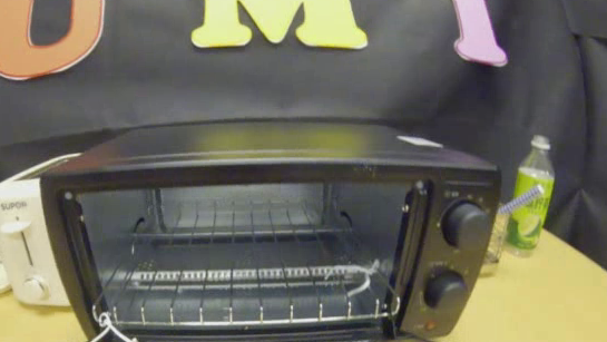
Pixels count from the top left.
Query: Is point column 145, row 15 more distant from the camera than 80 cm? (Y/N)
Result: N
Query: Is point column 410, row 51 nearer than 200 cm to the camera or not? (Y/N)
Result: Y
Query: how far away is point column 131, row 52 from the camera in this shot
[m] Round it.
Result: 0.60 m
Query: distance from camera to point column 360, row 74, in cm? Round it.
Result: 69 cm
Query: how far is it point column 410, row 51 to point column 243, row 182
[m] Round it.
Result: 0.65 m
